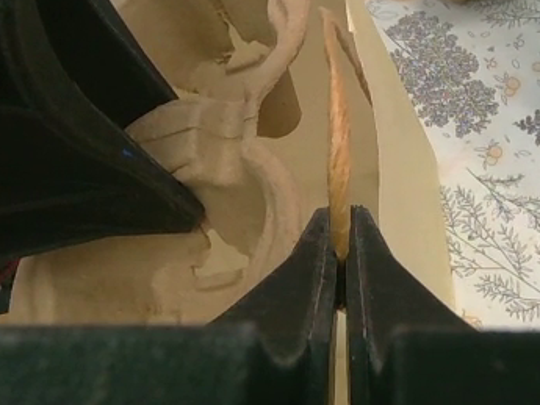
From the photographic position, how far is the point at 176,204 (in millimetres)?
200

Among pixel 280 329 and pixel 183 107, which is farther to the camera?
pixel 183 107

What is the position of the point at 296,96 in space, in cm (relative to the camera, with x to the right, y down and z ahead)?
(0.9, -3.6, 20.4)

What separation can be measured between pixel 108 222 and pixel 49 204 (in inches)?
1.01

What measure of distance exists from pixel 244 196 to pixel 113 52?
0.062 metres

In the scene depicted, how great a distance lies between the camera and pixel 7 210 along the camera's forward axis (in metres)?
0.173

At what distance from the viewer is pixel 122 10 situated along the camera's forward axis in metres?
0.266

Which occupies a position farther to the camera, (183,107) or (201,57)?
(201,57)

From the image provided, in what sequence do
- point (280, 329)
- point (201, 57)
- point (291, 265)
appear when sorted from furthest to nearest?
point (201, 57) → point (291, 265) → point (280, 329)

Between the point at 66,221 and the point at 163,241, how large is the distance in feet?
0.123

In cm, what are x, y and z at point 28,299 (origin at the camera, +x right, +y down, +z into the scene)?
(-7.8, 3.1, 21.6)

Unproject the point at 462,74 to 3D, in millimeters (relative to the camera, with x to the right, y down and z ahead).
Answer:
(158, -105, 484)

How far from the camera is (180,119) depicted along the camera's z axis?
205 mm

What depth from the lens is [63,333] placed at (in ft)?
0.120

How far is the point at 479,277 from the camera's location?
43.4 cm

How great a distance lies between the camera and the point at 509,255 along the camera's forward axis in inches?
16.90

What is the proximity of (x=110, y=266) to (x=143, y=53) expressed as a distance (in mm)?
73

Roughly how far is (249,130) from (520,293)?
304 millimetres

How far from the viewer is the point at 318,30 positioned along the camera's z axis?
8.26 inches

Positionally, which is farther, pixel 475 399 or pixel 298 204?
pixel 298 204

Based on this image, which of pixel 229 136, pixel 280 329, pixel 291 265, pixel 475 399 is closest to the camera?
pixel 475 399

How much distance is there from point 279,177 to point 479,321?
0.301m

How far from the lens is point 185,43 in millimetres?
278
